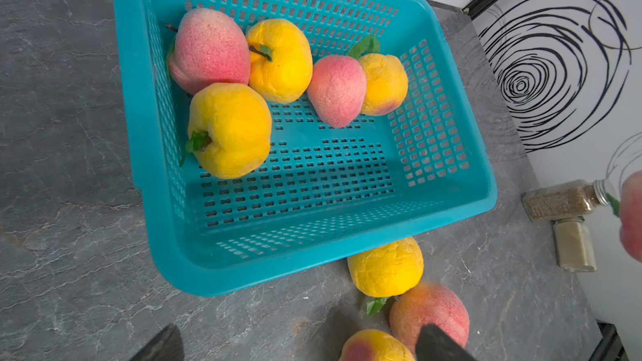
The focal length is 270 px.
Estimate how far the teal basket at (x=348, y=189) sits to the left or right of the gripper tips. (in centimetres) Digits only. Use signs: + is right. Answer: 6.3
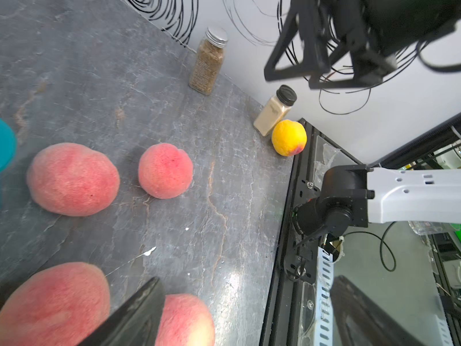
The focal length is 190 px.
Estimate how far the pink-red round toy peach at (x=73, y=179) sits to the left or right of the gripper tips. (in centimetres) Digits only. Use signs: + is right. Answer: -17.6
